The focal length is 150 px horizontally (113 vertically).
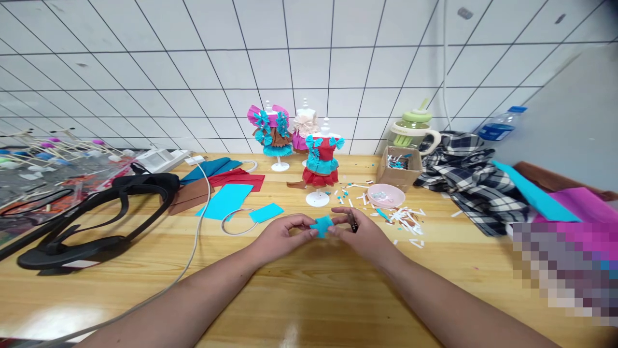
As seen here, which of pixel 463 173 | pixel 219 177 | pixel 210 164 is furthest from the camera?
pixel 210 164

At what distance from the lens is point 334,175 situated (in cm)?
29.9

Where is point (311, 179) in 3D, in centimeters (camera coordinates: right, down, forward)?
(-0.5, 1.0, 30.3)

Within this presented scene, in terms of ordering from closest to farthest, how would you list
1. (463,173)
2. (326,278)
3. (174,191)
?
1. (326,278)
2. (463,173)
3. (174,191)

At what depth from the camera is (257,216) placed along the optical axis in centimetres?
35.2

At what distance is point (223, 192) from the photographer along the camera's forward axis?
0.428m

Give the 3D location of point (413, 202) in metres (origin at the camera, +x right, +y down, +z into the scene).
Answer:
(0.263, 0.093, 0.400)

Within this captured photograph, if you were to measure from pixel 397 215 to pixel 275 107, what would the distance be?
47.5 centimetres

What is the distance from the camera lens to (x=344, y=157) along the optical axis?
604mm

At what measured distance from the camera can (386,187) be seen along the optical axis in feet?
1.334

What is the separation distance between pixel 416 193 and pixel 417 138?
0.718ft

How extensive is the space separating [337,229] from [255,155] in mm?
509

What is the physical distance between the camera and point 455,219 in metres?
0.350

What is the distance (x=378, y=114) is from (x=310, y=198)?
40.3cm

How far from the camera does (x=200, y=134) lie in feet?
1.863

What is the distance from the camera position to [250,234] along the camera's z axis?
317mm

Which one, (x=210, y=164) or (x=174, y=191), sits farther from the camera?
(x=210, y=164)

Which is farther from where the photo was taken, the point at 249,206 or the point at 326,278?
the point at 249,206

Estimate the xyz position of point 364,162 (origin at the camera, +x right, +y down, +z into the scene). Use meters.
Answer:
(0.187, -0.065, 0.558)

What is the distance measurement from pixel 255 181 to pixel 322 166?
0.278 metres

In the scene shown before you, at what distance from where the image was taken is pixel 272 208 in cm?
37.9

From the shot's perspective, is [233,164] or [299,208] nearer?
[299,208]

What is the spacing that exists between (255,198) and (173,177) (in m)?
0.240
